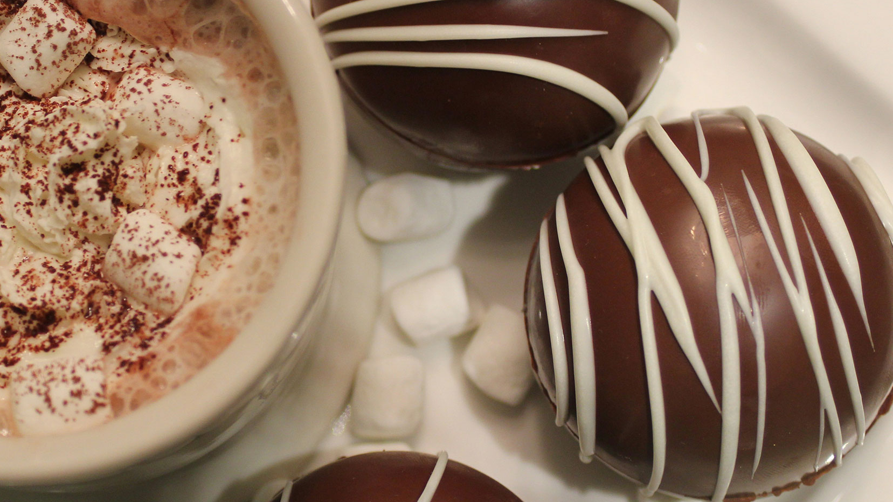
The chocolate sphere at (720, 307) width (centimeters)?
6.0 centimeters.

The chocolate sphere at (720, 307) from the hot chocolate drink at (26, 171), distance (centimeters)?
10.6 centimeters.

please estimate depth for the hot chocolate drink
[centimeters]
15.7 centimeters.

